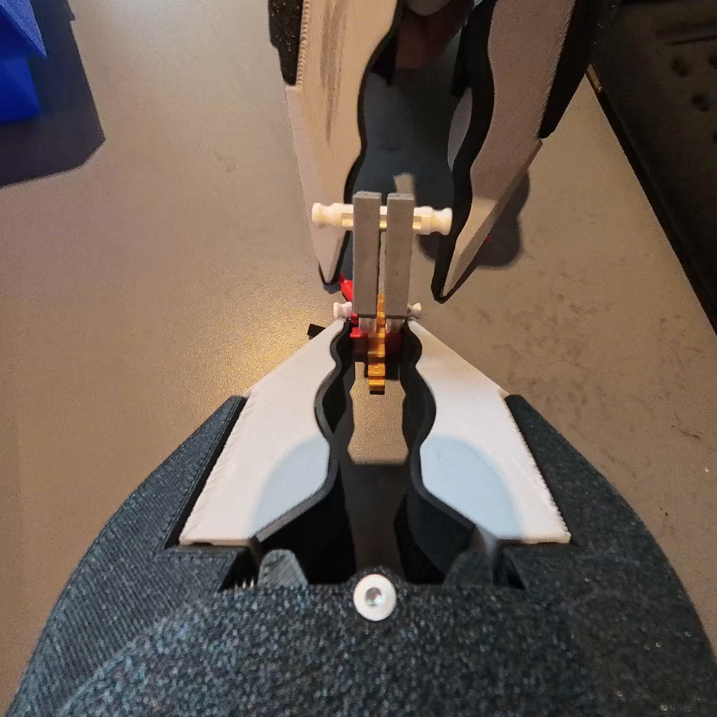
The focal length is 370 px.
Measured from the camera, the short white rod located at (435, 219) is 0.087 m away.
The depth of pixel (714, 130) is 0.163 m.
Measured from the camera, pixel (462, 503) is 0.067 m away.
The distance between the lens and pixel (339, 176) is 0.121 m.
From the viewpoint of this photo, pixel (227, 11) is 0.184 m away.
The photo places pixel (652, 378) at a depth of 0.157 m.
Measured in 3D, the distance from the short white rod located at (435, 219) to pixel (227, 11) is 0.185 m.
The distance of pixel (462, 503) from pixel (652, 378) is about 0.147 m.
